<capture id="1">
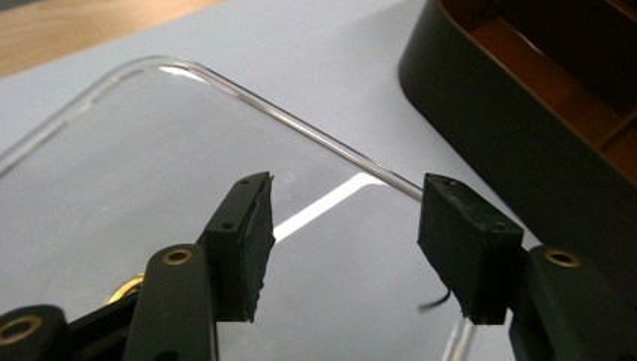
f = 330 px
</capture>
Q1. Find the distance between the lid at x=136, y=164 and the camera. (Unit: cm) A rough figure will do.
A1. 18 cm

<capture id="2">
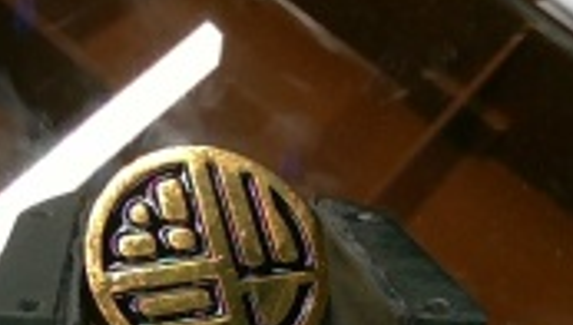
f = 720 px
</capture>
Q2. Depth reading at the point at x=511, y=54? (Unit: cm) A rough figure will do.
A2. 25 cm

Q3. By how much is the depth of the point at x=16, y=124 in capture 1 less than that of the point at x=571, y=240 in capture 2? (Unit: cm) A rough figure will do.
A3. 8 cm

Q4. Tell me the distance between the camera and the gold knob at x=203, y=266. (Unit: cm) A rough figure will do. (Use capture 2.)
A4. 9 cm

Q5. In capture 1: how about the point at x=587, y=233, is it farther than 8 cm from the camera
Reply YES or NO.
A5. YES

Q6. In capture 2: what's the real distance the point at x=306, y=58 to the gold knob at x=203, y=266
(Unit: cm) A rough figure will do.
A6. 20 cm

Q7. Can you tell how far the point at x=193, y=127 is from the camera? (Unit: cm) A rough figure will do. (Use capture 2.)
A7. 25 cm

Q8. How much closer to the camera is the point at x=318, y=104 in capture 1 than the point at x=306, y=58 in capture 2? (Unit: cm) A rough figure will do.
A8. 7 cm

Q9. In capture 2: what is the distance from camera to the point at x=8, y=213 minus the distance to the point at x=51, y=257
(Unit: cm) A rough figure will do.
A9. 13 cm

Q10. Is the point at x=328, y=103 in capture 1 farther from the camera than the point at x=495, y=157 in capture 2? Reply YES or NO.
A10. NO

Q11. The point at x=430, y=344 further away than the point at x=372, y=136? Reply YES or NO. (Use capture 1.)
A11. NO

